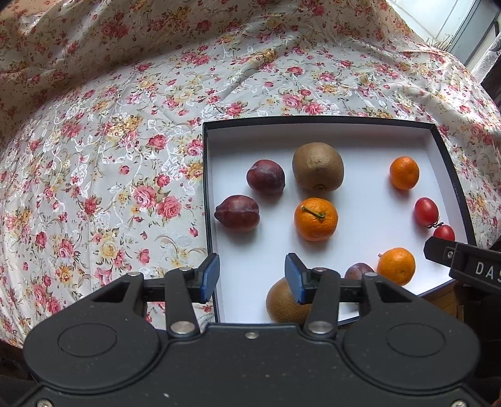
After the wrist spins the camera half a turn around its viewing axis, where would the mandarin at column 315, row 216 be relative to the dark plum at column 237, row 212: right or left?
A. left
B. right
A
Shifting the dark plum which way, left or right in the camera view, would widen the horizontal gap between it and the mandarin at column 315, row 216?
A. right
B. left
B
Should a rope on the floral cloth at column 110, row 88 be pulled rightwards to centre it in the frame?
A. yes
B. no
A
